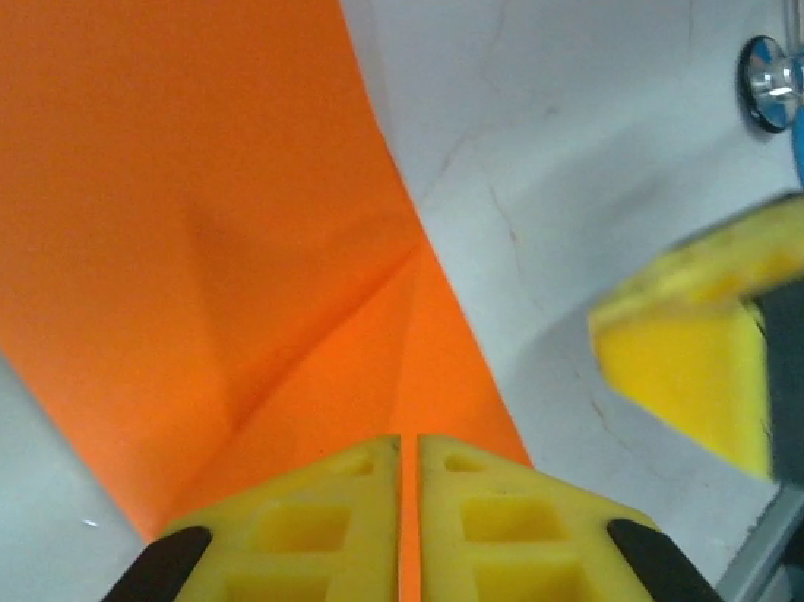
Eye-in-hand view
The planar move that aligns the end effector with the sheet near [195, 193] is five centimetres left and three centimetres up.
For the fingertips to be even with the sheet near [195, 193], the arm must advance five centimetres.
